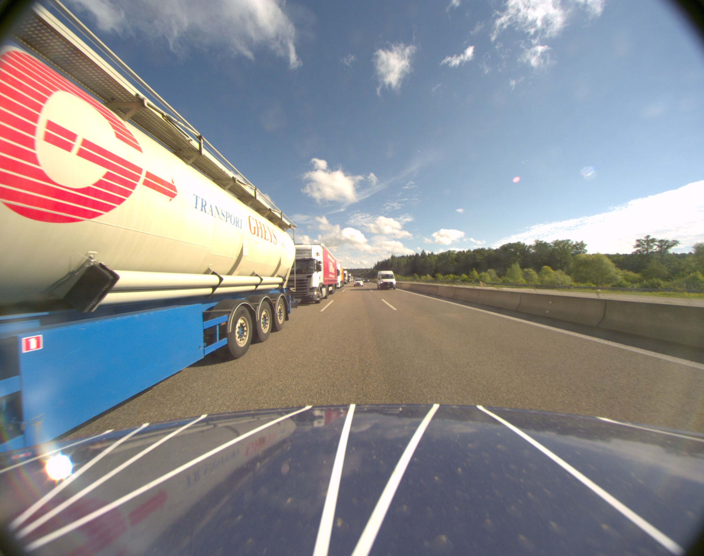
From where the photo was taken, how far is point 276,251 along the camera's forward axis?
7.20 m

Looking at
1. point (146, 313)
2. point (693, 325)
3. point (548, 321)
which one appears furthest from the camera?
point (548, 321)

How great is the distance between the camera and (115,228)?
2.39m

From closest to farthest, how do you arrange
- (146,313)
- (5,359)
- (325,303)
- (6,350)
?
(5,359)
(6,350)
(146,313)
(325,303)

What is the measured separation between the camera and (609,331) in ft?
21.5

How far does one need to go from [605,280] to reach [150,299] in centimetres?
6494

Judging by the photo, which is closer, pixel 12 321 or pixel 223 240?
pixel 12 321

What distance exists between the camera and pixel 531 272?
57021mm

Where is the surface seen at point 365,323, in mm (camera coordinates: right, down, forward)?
(446, 1602, 9358)

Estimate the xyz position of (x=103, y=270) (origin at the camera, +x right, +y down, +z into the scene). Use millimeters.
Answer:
(-2491, -99, 2466)

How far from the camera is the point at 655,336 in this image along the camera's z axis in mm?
5624

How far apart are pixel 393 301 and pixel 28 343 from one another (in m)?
16.0

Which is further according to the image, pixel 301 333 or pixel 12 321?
pixel 301 333

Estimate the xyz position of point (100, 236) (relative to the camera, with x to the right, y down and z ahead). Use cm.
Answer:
(-234, -41, 229)

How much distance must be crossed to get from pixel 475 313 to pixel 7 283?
40.2 ft

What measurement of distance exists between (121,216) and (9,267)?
0.87 m

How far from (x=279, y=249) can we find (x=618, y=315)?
9450 millimetres

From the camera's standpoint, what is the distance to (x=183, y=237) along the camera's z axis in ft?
10.9

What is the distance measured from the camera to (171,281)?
3.46m

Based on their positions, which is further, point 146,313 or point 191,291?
point 191,291

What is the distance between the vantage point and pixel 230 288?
185 inches

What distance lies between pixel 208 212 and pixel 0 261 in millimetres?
2344

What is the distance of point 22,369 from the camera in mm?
1706
